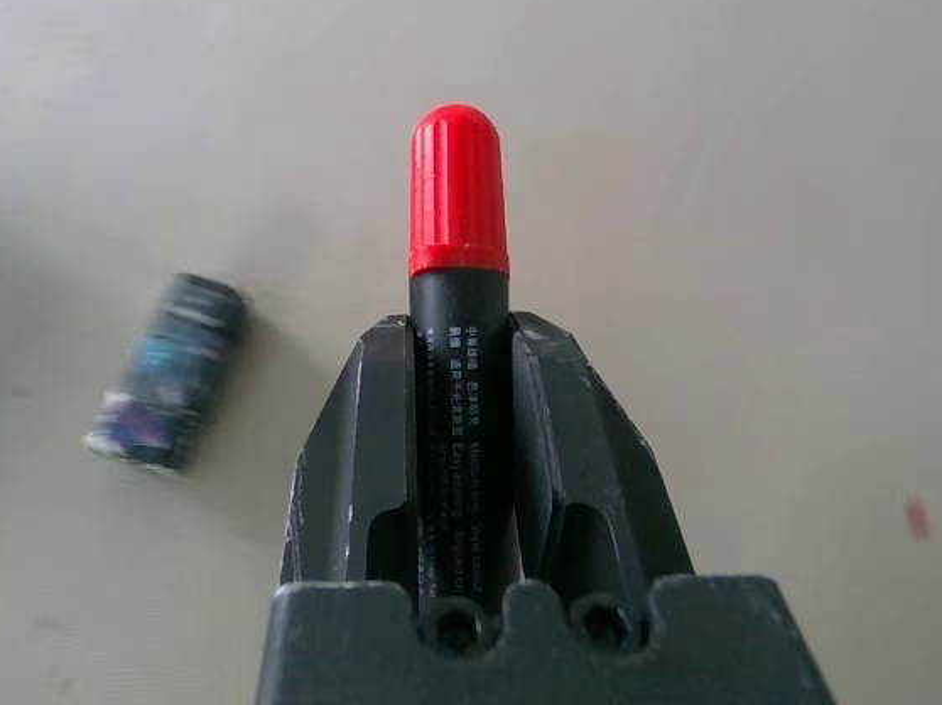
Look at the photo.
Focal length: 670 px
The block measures 2 centimeters across.
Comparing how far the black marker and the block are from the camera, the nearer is the black marker.
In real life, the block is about 4 centimeters long.
